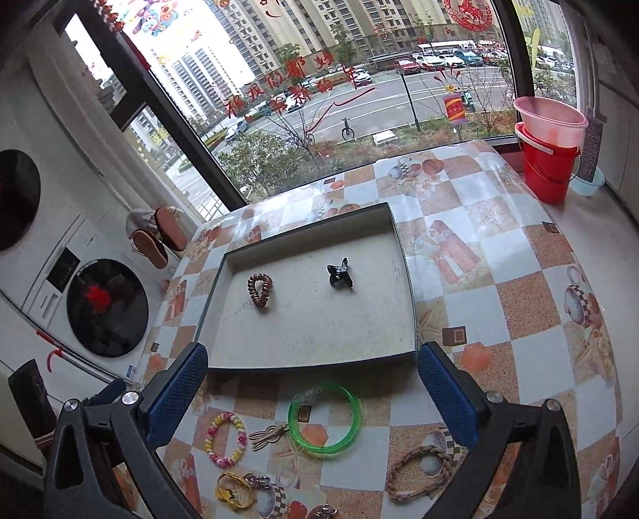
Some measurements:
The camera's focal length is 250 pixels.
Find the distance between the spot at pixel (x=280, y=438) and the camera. 0.212 m
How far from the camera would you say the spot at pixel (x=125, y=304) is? 0.972 m
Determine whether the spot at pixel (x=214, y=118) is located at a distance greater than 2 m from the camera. No
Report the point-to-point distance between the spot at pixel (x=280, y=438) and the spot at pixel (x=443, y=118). 1.327 m
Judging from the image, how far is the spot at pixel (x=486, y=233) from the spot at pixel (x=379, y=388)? 0.223 m
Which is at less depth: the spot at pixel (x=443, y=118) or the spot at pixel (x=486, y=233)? The spot at pixel (x=486, y=233)
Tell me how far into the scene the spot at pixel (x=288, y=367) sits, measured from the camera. 0.229 m
